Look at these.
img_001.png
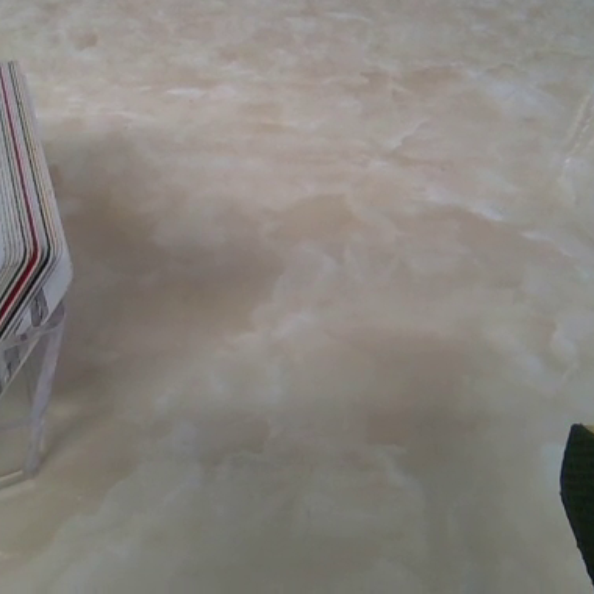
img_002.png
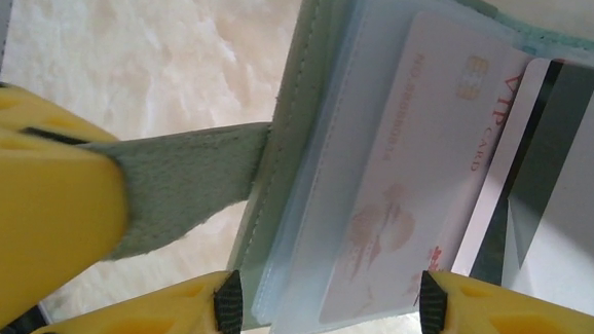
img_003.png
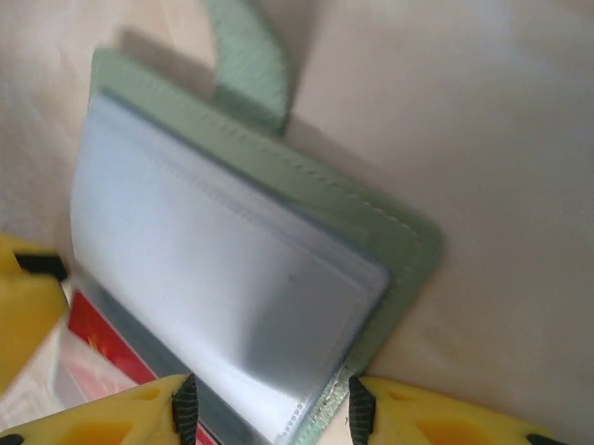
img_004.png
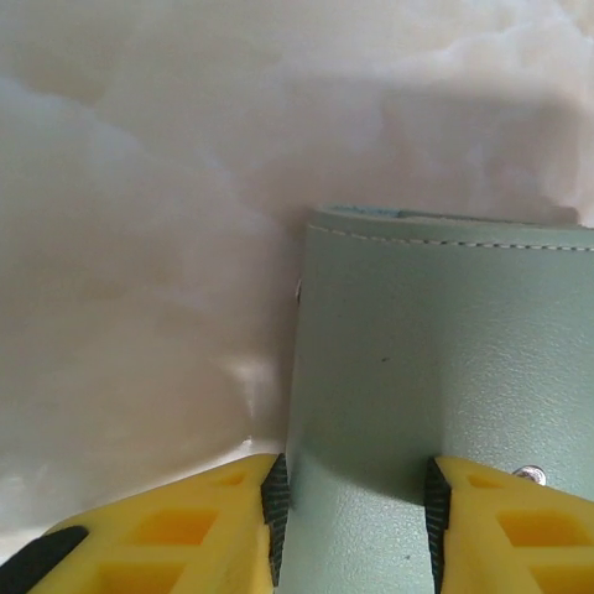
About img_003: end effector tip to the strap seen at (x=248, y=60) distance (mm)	77
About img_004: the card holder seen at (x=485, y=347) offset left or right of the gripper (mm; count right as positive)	+22
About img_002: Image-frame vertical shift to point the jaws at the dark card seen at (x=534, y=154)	up
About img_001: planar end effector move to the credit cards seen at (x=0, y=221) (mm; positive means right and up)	-62, +10
